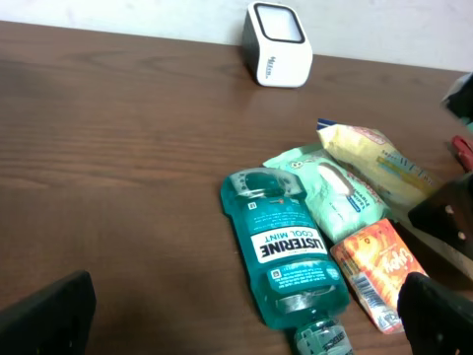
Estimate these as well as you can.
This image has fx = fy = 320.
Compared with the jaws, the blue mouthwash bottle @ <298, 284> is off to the right.
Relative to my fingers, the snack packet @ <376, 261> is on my right.
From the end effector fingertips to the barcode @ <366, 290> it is eighteen centimetres.
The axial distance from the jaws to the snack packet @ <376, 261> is twelve centimetres.
